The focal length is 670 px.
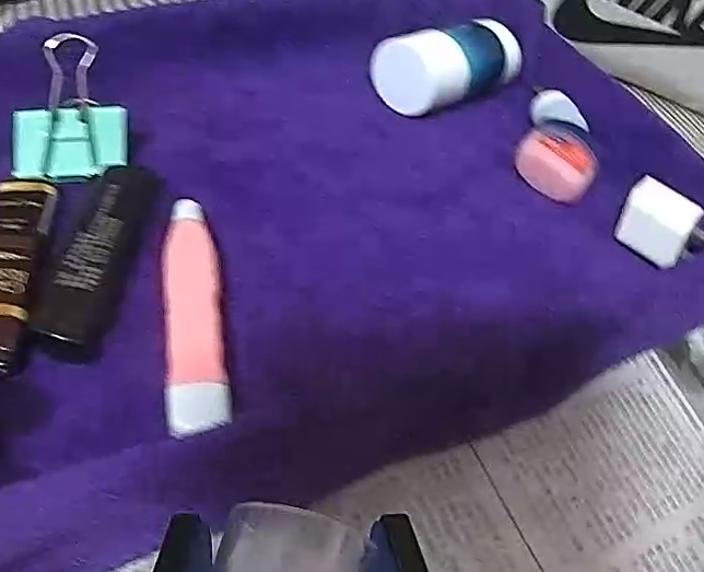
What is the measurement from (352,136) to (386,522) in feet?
0.669

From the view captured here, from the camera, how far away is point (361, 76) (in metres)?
0.318

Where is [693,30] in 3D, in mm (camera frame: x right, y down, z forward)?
(218, -167, 367)

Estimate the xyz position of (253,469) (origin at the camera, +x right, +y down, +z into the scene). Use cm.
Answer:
(-2.3, 4.2, 15.0)

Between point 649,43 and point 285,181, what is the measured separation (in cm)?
27.3

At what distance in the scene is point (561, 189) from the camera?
0.917ft

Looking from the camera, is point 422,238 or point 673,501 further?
point 422,238

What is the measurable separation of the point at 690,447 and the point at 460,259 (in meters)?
0.110

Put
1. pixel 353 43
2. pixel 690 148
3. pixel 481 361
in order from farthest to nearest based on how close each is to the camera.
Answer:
pixel 353 43 → pixel 690 148 → pixel 481 361

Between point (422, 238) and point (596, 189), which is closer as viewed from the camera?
point (422, 238)

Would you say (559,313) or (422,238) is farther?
(422,238)

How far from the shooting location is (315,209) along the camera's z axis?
24.6 cm

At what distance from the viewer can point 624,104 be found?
0.314 metres

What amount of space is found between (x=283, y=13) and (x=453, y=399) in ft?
0.689

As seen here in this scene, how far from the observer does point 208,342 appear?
18.2cm

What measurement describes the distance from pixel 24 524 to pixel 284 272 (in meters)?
0.123

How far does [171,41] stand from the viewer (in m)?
0.276

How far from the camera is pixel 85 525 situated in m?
0.129

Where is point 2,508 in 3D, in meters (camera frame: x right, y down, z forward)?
(-0.071, 0.044, 0.118)

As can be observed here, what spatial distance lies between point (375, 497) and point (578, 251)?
5.62 inches

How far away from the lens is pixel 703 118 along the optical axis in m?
0.419

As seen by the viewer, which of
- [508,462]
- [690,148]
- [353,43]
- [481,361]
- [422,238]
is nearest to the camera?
[481,361]

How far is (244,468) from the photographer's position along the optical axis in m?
0.149
